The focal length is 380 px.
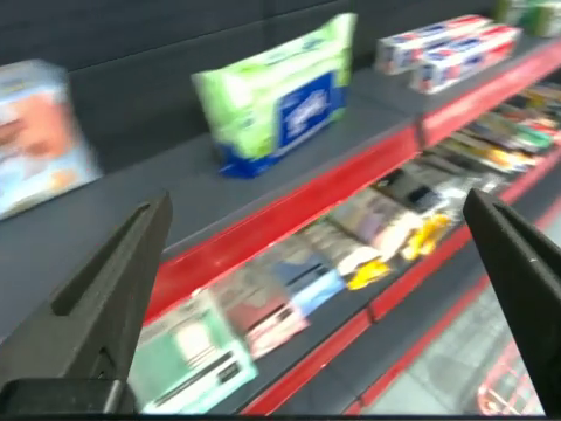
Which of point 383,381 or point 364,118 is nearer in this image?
point 364,118

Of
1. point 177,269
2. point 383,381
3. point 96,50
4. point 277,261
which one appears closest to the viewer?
point 177,269

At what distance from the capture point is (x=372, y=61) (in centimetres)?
62.0

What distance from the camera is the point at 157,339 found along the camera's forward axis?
0.628 metres

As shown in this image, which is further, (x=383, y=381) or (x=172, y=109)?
(x=383, y=381)

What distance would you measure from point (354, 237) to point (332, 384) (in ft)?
1.484

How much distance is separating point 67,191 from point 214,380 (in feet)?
1.296

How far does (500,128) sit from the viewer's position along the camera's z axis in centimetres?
120.4

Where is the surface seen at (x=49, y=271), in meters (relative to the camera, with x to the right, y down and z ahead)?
(-0.191, 0.051, 0.322)

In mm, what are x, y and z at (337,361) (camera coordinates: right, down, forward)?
(161, 433, 1088)

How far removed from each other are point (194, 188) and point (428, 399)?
1069 mm

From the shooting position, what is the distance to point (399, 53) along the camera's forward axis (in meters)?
0.553

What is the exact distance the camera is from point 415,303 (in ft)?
3.972

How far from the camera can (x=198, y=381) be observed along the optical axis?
62.3cm

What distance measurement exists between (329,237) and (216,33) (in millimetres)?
470

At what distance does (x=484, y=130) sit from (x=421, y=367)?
0.775 metres

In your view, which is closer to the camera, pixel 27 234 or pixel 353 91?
pixel 27 234

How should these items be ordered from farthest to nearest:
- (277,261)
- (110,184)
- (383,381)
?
(383,381), (277,261), (110,184)

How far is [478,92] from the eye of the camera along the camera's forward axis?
1.775 ft

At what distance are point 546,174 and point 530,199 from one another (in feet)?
0.627

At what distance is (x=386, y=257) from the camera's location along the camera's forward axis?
0.825 metres

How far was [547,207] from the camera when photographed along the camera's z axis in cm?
149.0

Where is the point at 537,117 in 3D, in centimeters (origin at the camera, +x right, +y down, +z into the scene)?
(84.7, -30.7, 125.0)
